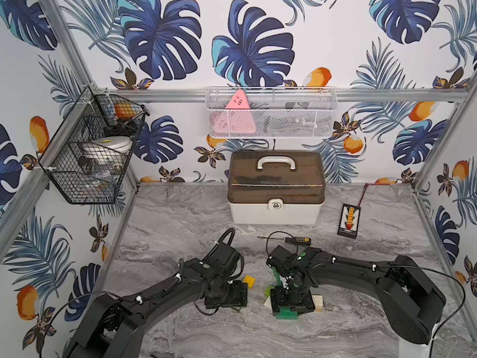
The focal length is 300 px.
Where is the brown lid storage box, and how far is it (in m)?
(266, 187), 0.953 m
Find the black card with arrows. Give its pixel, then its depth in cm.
(348, 225), 107.6 cm
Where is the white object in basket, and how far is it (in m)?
(106, 147), 0.810 m
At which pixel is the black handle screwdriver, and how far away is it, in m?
(302, 241), 1.025 m
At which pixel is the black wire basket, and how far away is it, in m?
(88, 155), 0.820 m
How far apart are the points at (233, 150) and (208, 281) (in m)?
0.650
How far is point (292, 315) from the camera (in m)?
0.878
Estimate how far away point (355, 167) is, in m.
1.208
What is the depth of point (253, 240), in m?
1.061
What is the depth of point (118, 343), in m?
0.432
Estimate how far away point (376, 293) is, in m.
0.501
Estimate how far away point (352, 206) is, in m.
1.141
